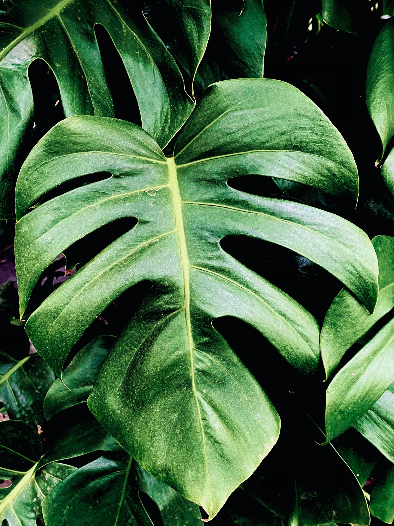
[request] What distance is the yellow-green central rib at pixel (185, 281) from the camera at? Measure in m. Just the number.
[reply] 0.483
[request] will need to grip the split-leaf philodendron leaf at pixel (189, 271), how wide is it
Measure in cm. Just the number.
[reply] 37.4
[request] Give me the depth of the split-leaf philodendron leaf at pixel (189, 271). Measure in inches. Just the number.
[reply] 19.2
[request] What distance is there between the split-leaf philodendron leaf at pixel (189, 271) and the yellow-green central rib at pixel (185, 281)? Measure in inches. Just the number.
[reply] 0.5
